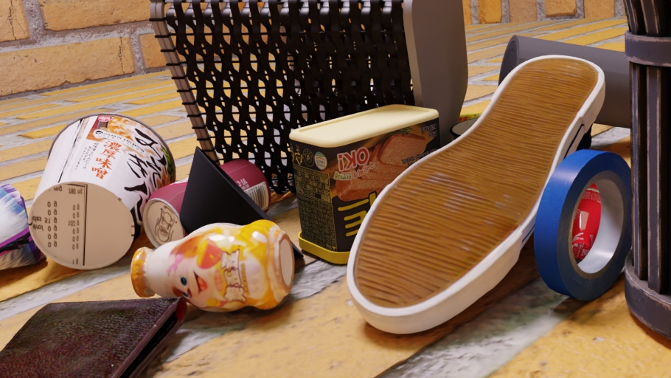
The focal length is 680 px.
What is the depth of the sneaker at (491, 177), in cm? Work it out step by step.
Edge pixels: (362, 315), (603, 73)
Physical size across the line of sight ≈ 26.1 cm
Size in pixels = √((603 − 362)² + (315 − 73)²) = 342 px
Depth = focal length × physical size ÷ size in pixels = 680 × 26.1 ÷ 342 = 51.9 cm
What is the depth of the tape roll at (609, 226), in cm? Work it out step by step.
Edge pixels: (582, 149), (582, 300)
Physical size across the line of sight ≈ 9.6 cm
Size in pixels = 300 − 149 = 151 px
Depth = focal length × physical size ÷ size in pixels = 680 × 9.6 ÷ 151 = 43.2 cm
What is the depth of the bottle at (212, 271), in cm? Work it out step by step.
Edge pixels: (130, 273), (295, 262)
Physical size across the line of sight ≈ 11.6 cm
Size in pixels = √((295 − 130)² + (273 − 262)²) = 165 px
Depth = focal length × physical size ÷ size in pixels = 680 × 11.6 ÷ 165 = 47.8 cm
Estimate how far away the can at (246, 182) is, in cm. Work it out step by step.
Edge pixels: (142, 213), (266, 179)
Physical size across the line of sight ≈ 11.9 cm
Size in pixels = √((266 − 142)² + (213 − 179)²) = 129 px
Depth = focal length × physical size ÷ size in pixels = 680 × 11.9 ÷ 129 = 62.7 cm
